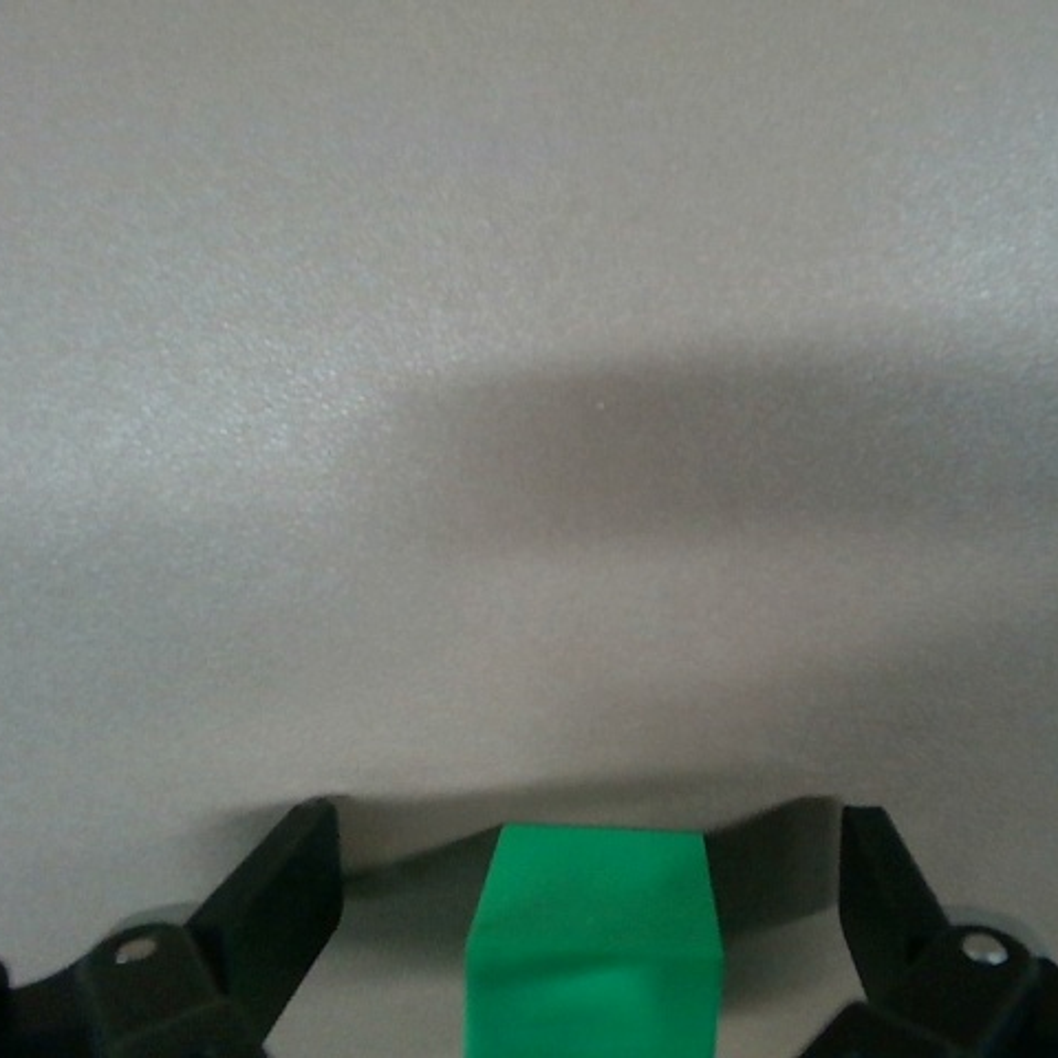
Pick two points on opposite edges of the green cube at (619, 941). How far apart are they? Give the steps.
Physical size ≈ 3.5 cm
Edges: (468, 941), (721, 941)
Size in pixels = 721 - 468 = 253 px
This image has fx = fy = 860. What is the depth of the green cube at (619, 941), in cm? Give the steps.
Distance = focal length · physical size / size in pixels = 860 · 3.5 / 253 = 11.9 cm
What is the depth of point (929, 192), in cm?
14.2
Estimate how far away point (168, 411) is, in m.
0.142
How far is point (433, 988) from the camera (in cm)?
15.2
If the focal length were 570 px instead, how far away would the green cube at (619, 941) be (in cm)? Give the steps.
Distance = focal length · physical size / size in pixels = 570 · 3.5 / 253 = 7.9 cm
